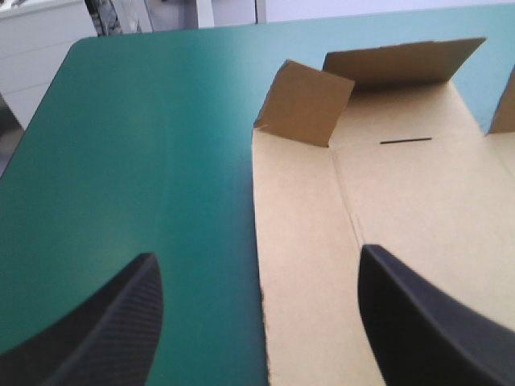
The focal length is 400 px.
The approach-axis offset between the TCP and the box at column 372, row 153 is 339 millimetres.
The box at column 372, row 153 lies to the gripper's right.
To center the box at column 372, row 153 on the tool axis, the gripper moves 139 millimetres to the right and 70 millimetres down.
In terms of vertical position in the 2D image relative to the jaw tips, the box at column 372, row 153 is further up.
